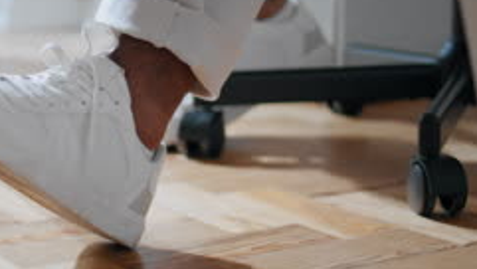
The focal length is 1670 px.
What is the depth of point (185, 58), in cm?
157.3
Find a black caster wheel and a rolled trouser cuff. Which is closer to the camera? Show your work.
Black caster wheel: at (436, 184), depth ~ 186.0 cm
Rolled trouser cuff: at (173, 32), depth ~ 156.5 cm
Comparison: 156.5 < 186.0
Closer: rolled trouser cuff
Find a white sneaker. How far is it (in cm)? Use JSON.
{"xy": [48, 137], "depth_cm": 155.0}
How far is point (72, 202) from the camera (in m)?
1.577
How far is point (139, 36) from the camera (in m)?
1.575
